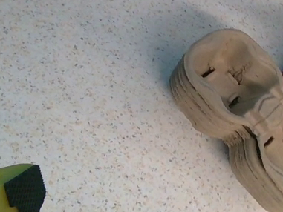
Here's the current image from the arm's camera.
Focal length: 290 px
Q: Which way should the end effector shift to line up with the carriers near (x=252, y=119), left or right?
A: Right
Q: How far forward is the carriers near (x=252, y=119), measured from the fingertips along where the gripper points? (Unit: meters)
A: 0.180 meters
